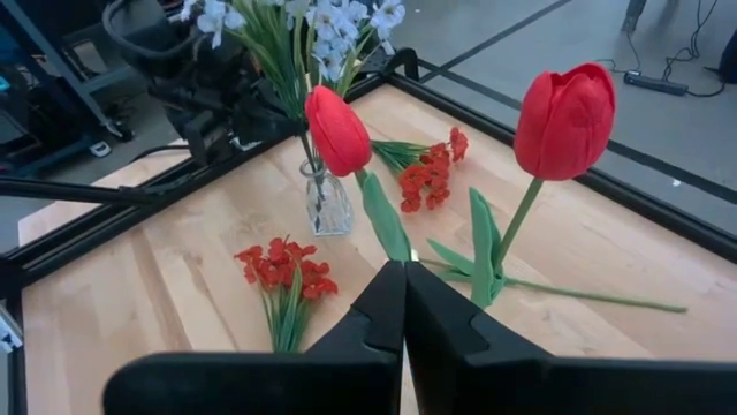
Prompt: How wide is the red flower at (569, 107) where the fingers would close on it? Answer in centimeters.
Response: Close to 3.3 centimeters.

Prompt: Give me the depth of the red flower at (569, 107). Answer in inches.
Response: Close to 5.3 inches.

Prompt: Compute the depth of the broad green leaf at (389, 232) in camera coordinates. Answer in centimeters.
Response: 20.9 centimeters.

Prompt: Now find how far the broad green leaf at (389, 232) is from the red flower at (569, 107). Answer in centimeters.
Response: roughly 10.9 centimeters

